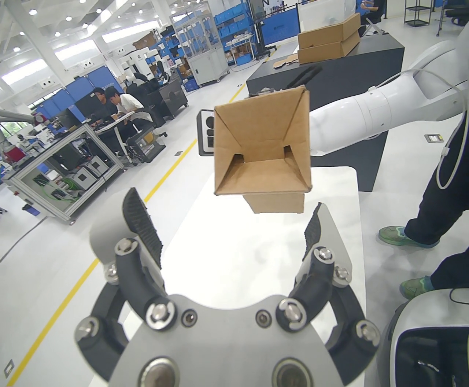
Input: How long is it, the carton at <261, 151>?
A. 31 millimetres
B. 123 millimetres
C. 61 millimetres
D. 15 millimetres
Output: B
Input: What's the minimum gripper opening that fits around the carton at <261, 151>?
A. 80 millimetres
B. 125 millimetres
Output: A
